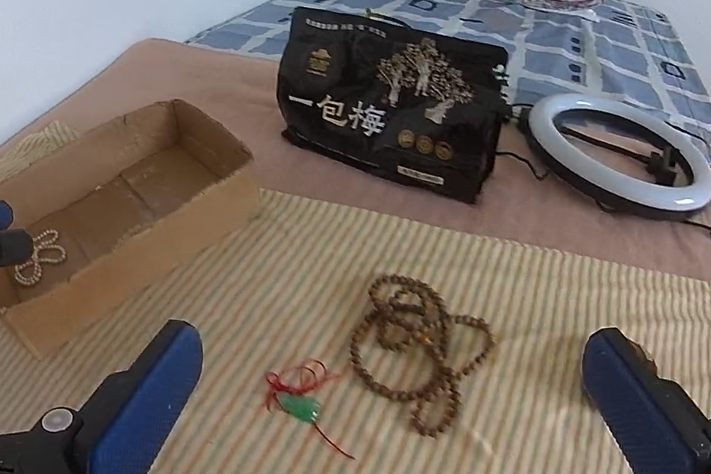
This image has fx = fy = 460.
**Question:** If I flick the cardboard box at column 161, row 182 sideways toward whichever left-or-right border of the image is closest, does it go right or left?
(1) left
(2) right
**Answer:** 1

**Question:** With sorted(objs, key=lambda o: -o.x), would the cardboard box at column 161, row 182 appear after or before a detection at the image's centre column?
(1) after
(2) before
**Answer:** 1

